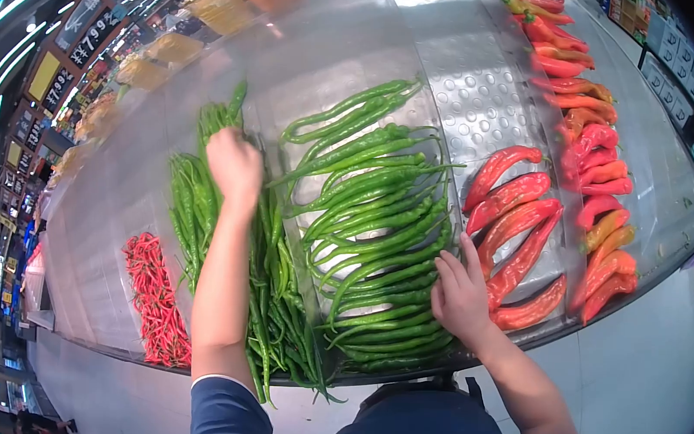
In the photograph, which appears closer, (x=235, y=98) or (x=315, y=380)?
(x=315, y=380)

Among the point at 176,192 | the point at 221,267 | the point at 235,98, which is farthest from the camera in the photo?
the point at 176,192

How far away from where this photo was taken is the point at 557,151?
0.38 meters

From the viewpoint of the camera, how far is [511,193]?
1.381 ft

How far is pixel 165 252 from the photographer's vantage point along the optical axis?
0.59 metres

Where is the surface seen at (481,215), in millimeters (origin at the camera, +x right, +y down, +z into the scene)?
(237, -6, 428)

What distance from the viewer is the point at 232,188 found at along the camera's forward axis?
13.91 inches

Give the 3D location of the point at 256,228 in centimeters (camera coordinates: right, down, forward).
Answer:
(-17.7, 2.1, 50.2)

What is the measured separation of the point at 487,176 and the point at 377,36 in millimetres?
349

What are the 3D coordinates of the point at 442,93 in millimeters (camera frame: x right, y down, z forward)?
(183, -237, 445)

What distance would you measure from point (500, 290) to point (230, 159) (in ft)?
1.61

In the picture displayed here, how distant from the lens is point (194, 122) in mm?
551

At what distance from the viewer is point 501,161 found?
1.351ft

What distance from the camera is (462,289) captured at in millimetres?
339

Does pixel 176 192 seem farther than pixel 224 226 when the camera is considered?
Yes

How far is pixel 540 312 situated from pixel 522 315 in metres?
0.05

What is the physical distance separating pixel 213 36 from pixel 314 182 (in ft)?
1.72

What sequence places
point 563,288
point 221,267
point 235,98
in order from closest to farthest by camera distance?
point 221,267
point 563,288
point 235,98

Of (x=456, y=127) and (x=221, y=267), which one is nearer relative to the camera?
(x=221, y=267)

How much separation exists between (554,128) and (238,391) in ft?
2.12

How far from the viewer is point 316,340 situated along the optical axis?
456 millimetres

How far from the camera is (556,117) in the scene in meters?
0.35

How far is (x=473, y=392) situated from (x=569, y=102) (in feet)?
2.31
